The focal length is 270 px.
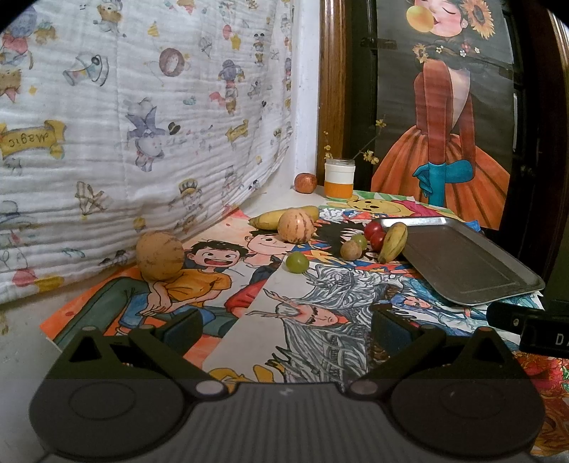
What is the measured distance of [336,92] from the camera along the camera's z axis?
0.675 meters

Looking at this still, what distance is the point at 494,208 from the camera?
822 mm

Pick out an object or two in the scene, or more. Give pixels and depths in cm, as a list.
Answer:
- printed cloth (125, 125): 18.9 cm

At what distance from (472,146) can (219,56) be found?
0.949 m

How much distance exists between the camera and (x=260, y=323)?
209mm

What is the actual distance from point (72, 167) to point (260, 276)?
22.1 centimetres

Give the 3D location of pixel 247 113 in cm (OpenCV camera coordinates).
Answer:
(-6.5, -21.8, 39.0)

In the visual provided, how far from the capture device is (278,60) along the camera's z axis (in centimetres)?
48.1

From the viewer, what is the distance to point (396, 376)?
6.3 cm

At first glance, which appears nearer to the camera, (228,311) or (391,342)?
(391,342)

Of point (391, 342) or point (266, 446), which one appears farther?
point (391, 342)

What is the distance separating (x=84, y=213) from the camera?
174 mm

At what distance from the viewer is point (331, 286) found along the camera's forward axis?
27.2 centimetres

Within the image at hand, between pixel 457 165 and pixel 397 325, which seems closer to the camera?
pixel 397 325

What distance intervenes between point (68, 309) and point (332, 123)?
76.4 centimetres

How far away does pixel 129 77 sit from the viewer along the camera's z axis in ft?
0.562

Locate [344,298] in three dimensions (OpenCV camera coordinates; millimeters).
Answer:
(57, 51, 252)

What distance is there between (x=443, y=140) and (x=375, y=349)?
944mm
